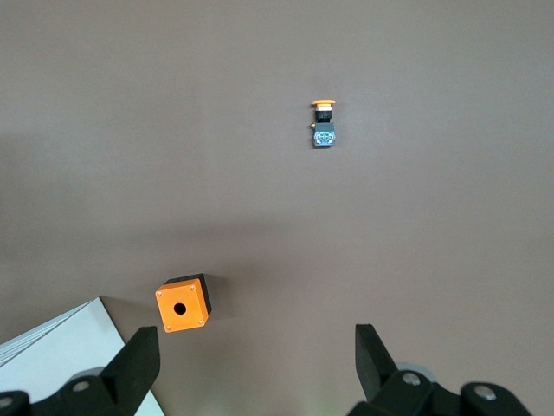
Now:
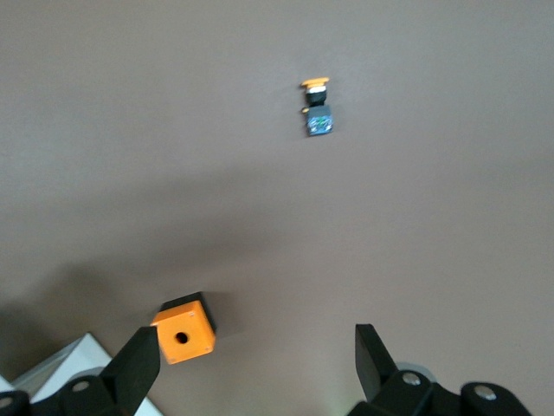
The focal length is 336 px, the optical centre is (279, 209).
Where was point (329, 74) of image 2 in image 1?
[336, 98]
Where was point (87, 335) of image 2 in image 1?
[98, 299]
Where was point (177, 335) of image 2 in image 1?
[176, 306]
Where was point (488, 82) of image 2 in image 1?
[473, 120]
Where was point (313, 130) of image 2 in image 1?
[318, 142]
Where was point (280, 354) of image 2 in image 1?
[266, 344]
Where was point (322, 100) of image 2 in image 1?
[328, 118]
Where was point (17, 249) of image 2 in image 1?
[55, 213]
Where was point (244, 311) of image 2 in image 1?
[238, 297]
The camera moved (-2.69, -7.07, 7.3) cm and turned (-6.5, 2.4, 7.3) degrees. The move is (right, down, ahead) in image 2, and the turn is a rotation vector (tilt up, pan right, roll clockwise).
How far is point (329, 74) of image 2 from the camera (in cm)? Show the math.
In image 1: (336, 98)
Lens distortion: small
Corrected for the turn = (336, 98) rotated by (6.5, -2.4, -7.3) degrees = (306, 49)
Disparity in y = 49 - 74 = -25 px
Pixels from centre = 49 - 209 = -160 px
Depth = (focal length · move down - pixels from centre · move ahead) / disparity = (336 · (-7.07) - (-160) · 7.3) / (-25) = (-2375.52 - (-1168)) / (-25) = -1207.52 / (-25) = 48.3 cm
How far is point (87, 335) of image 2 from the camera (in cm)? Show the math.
In image 1: (98, 299)
Lens distortion: small
Corrected for the turn = (98, 299) rotated by (6.5, -2.4, -7.3) degrees = (95, 284)
Disparity in y = 284 - 335 = -51 px
Pixels from centre = 284 - 209 = 75 px
Depth = (focal length · move down - pixels from centre · move ahead) / disparity = (336 · (-7.07) - 75 · 7.3) / (-51) = (-2375.52 - 547.5) / (-51) = -2923.02 / (-51) = 57.3 cm
